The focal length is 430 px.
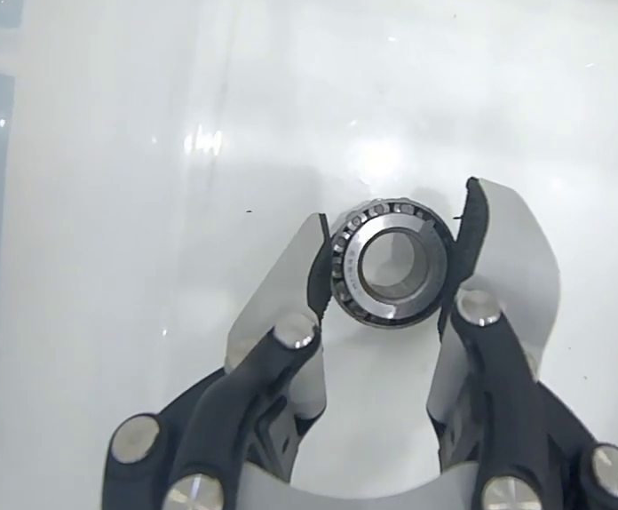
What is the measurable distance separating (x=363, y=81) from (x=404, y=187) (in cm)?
3.6

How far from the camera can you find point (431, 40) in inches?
4.97

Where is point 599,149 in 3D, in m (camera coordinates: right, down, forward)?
(0.098, -0.035, 0.128)

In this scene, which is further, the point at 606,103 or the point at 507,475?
the point at 606,103

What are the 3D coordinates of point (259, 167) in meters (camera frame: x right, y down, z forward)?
(-0.016, -0.027, 0.135)

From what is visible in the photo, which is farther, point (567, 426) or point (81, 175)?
point (81, 175)

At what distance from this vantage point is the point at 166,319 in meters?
0.144

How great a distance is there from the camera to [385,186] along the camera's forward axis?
0.440 ft

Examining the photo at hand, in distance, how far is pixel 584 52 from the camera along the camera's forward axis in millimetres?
123

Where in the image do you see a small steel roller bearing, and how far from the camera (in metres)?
[394, 269], 0.128 metres

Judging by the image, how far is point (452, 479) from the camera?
0.202 ft

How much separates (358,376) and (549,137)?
102 millimetres

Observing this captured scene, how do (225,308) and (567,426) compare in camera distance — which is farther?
(225,308)

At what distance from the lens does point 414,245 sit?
0.124 m

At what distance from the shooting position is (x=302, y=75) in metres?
0.130

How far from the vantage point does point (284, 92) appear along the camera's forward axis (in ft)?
0.430

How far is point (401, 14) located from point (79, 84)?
101mm

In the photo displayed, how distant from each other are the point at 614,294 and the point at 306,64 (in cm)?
13.1
